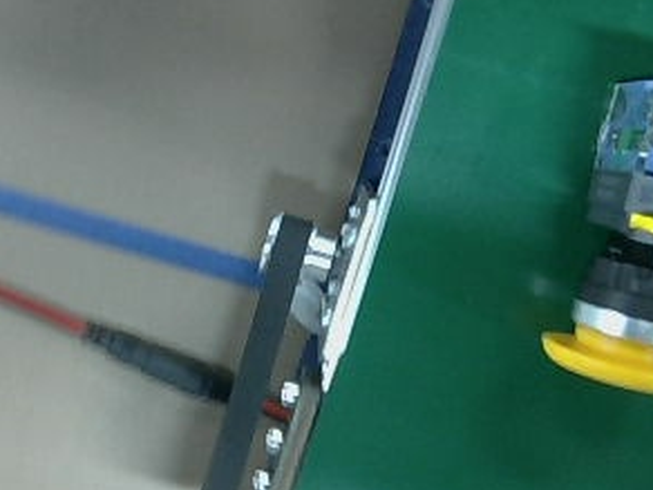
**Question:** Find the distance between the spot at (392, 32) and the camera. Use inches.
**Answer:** The spot at (392, 32) sits about 13.9 in away.

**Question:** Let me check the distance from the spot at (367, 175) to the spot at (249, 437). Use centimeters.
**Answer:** About 9.9 cm.

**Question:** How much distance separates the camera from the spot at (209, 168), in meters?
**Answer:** 0.359 m, roughly.

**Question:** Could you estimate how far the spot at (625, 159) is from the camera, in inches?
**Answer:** Roughly 10.7 in from the viewpoint.

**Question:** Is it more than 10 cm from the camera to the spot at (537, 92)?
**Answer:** Yes.

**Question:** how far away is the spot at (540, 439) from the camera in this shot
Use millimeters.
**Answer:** 299 mm.

